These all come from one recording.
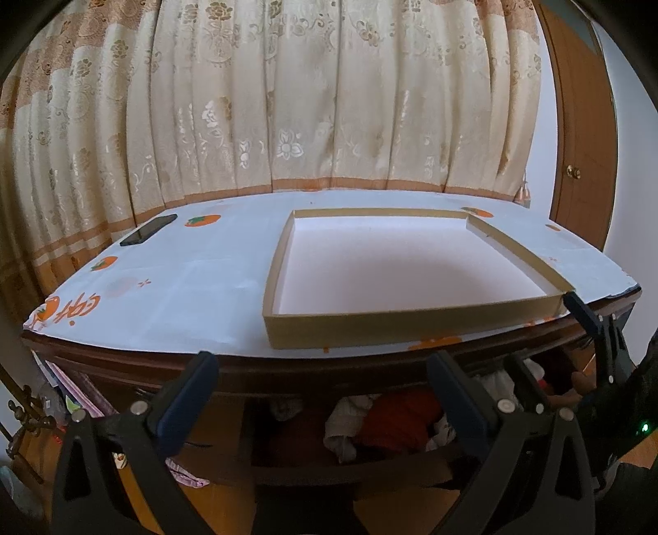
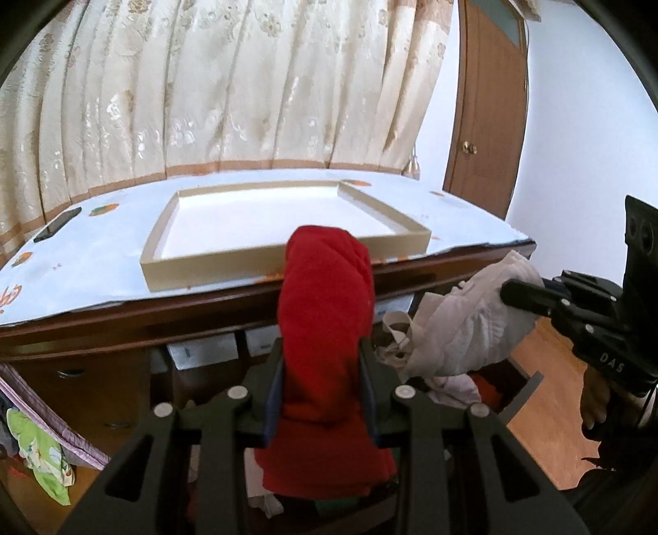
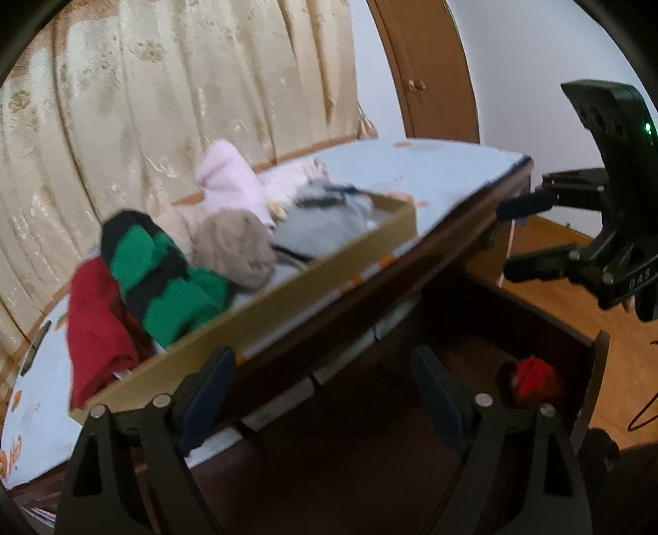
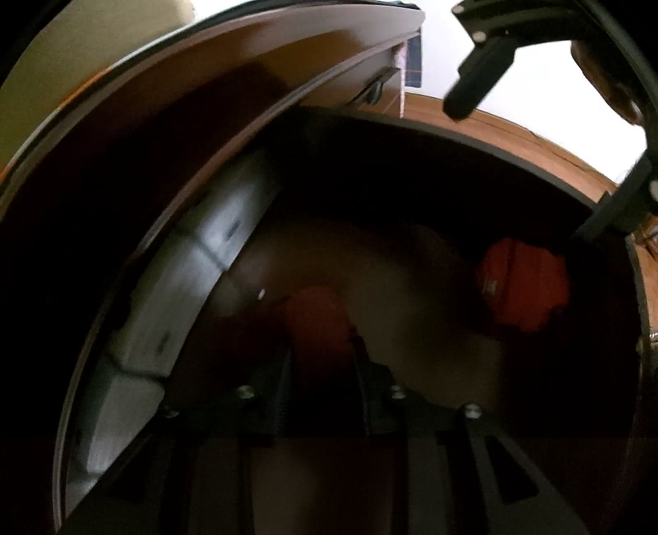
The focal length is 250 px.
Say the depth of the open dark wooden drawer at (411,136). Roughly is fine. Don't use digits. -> thirteen centimetres
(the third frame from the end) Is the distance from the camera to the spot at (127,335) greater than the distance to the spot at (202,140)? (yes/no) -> no
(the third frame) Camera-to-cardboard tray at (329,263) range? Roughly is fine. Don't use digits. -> sixteen centimetres
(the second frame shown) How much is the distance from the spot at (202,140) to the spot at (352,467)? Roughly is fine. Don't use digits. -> seventy-four centimetres
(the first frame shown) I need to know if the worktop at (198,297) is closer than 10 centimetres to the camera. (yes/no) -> no
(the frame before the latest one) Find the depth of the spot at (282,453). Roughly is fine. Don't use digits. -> twenty-three centimetres
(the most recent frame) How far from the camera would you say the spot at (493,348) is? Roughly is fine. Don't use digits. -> fourteen centimetres
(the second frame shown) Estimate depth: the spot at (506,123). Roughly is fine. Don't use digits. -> one hundred centimetres
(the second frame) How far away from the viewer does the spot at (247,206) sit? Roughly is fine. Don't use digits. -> thirty-seven centimetres
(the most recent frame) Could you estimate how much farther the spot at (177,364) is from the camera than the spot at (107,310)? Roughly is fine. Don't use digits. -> nine centimetres
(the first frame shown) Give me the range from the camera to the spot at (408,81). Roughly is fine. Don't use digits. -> forty-eight centimetres
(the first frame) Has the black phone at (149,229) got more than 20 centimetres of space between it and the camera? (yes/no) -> yes
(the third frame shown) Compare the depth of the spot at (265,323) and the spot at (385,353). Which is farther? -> the spot at (385,353)
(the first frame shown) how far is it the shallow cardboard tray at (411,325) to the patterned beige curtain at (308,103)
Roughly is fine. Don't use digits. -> sixty centimetres
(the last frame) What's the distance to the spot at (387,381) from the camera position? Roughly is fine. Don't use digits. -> nine centimetres
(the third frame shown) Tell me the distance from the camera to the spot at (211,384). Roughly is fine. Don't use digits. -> eight centimetres
